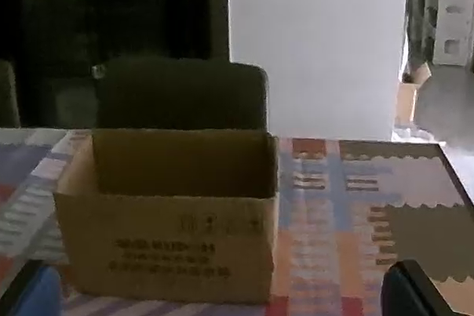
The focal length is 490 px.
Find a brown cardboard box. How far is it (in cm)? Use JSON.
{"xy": [159, 214], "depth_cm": 47.1}
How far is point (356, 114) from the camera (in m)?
1.697
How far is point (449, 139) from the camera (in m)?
2.424
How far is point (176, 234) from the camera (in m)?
0.481
